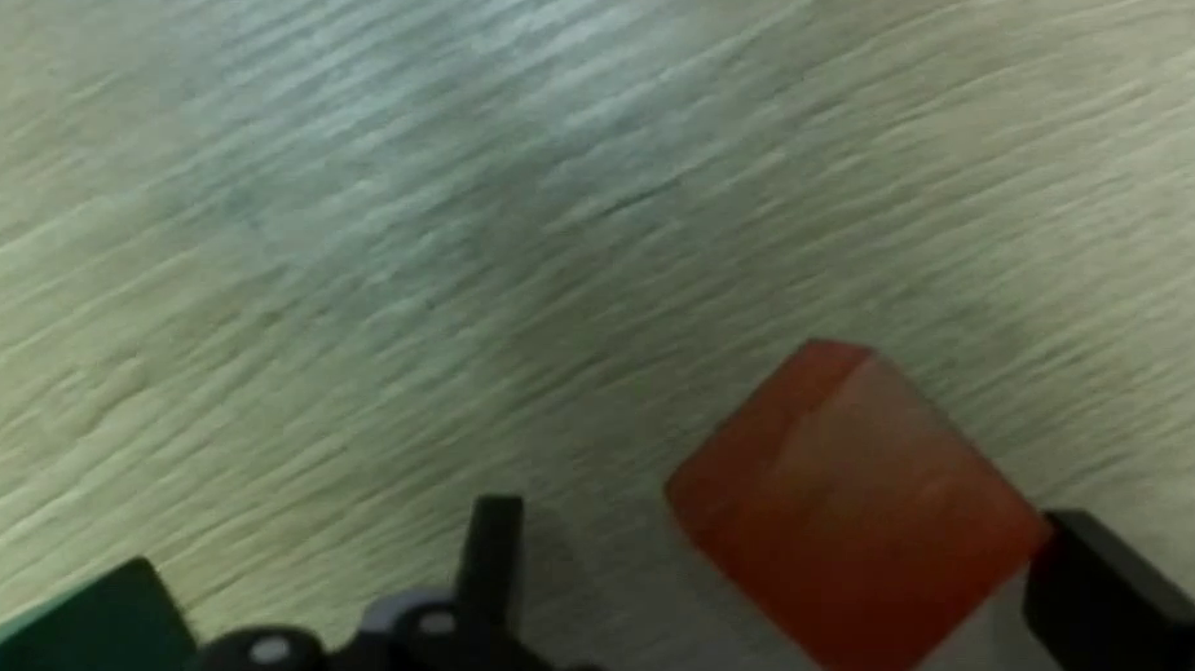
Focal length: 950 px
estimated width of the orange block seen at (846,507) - 4.9 cm
